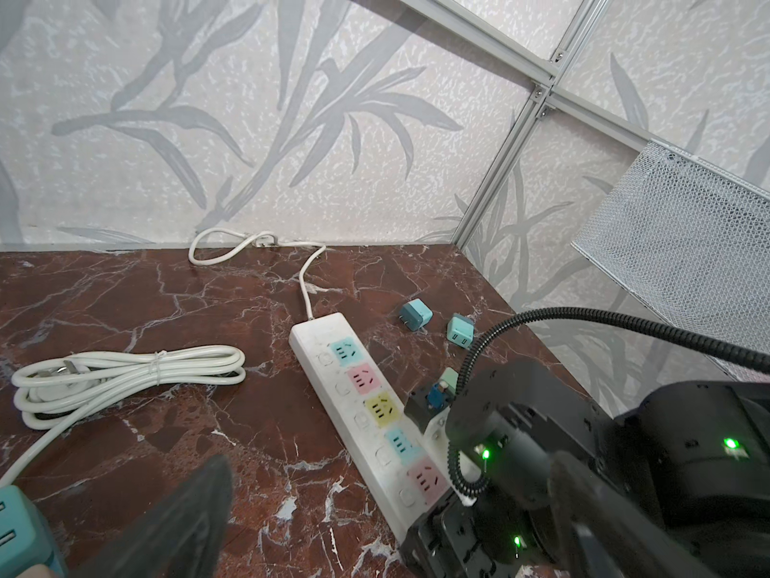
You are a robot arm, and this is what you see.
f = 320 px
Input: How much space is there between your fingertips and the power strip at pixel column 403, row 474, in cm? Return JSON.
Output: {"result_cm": 27.7}
